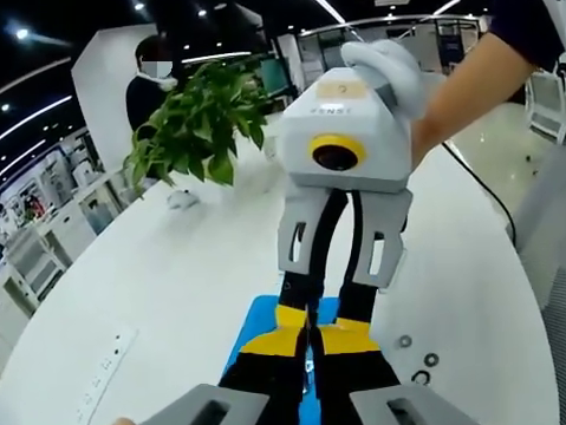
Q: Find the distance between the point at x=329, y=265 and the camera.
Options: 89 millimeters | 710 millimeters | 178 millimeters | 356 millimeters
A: 356 millimeters
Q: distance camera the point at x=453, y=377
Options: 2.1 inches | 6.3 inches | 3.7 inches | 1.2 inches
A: 6.3 inches
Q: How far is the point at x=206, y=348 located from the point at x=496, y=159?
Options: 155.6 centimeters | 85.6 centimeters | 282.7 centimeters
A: 282.7 centimeters
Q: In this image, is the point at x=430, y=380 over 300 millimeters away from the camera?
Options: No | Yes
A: No
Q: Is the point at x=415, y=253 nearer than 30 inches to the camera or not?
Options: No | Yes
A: Yes
